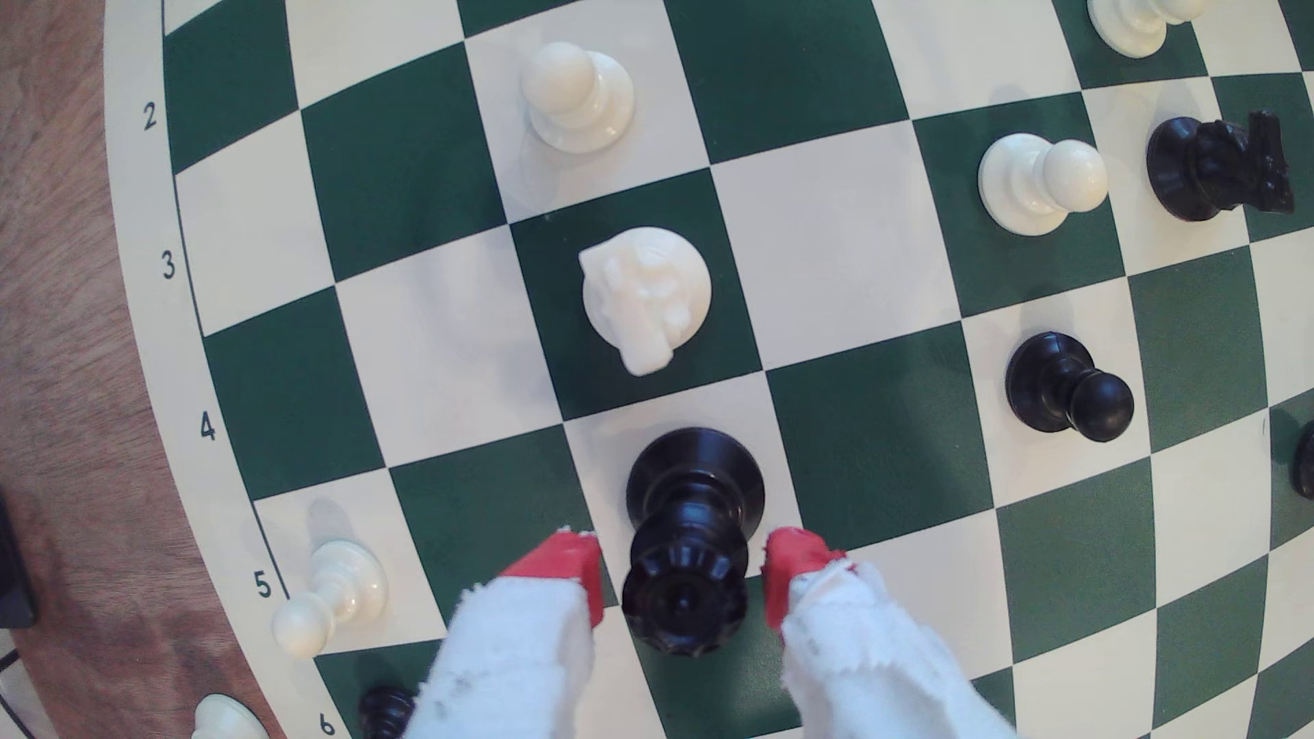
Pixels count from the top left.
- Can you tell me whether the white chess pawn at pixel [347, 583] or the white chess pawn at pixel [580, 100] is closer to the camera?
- the white chess pawn at pixel [580, 100]
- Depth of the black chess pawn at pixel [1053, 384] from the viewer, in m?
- around 0.136 m
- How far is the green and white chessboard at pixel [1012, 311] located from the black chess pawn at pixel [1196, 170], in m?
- around 0.048 m
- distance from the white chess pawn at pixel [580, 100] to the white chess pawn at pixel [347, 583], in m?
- around 0.100 m
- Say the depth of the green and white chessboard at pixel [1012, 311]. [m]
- around 0.144 m
